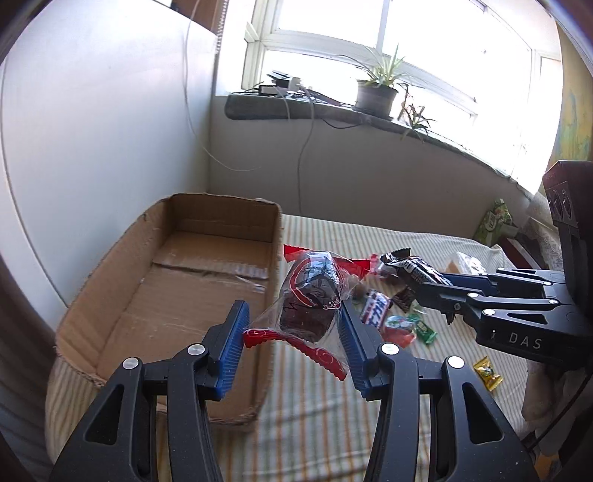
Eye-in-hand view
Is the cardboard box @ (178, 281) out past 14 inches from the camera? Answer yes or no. No
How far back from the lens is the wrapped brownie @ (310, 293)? 3.9 inches
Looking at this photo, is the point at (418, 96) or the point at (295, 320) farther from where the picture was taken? The point at (418, 96)
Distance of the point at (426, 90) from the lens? 44.7 inches
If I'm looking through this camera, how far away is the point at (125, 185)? 10.8 inches
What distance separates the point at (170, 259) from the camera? 10.2 inches
